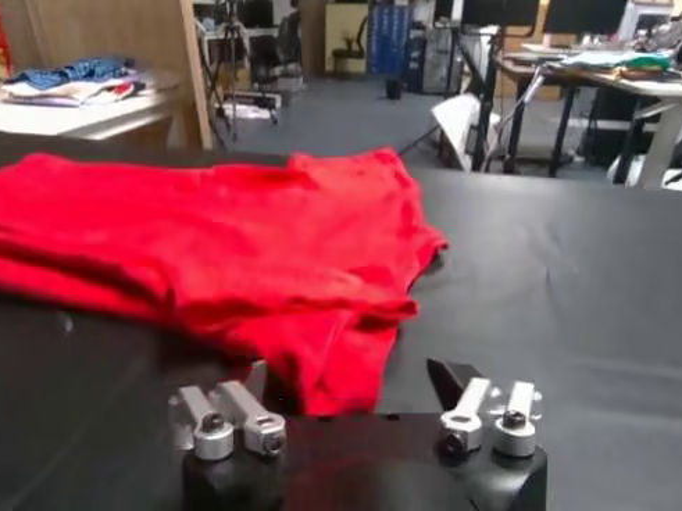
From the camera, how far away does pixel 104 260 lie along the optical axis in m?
0.317

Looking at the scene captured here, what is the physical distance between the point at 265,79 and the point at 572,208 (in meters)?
5.821

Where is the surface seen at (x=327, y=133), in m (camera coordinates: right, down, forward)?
(-0.128, -1.079, 4.080)

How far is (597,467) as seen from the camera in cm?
20.7

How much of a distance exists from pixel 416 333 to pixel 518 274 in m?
0.118

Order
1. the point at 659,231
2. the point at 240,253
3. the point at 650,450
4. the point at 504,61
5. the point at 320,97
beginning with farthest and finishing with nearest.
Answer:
the point at 320,97, the point at 504,61, the point at 659,231, the point at 240,253, the point at 650,450

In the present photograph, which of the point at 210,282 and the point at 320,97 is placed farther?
the point at 320,97

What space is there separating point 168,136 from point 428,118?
3.740 m

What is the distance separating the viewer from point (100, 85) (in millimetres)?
975

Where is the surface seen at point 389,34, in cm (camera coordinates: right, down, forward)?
(69.0, -316.8, 658.6)

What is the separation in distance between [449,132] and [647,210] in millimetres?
2648

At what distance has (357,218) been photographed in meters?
0.432

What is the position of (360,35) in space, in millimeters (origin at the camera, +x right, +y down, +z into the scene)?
(277, -3201, 6687)

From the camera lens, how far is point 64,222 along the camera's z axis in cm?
40.3

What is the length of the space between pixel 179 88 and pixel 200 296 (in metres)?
1.087

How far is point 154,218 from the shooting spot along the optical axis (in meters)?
0.413

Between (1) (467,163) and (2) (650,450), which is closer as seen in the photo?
(2) (650,450)

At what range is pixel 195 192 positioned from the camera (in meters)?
0.483

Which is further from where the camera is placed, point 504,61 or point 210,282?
point 504,61

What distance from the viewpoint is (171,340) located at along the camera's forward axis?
0.921ft

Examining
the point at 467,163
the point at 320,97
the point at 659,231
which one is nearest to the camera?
the point at 659,231

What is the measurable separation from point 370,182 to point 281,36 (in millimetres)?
6071

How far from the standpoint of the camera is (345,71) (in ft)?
22.806
